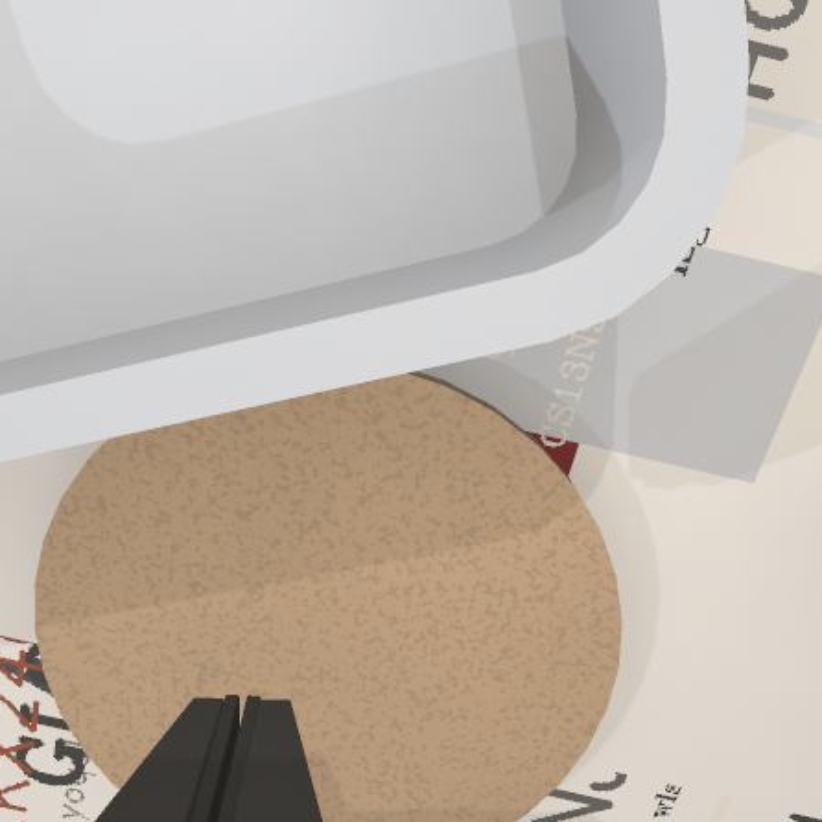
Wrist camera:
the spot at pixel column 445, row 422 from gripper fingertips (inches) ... 2
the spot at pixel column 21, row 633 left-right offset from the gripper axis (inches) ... 2 to the left
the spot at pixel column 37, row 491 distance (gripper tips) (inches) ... 2
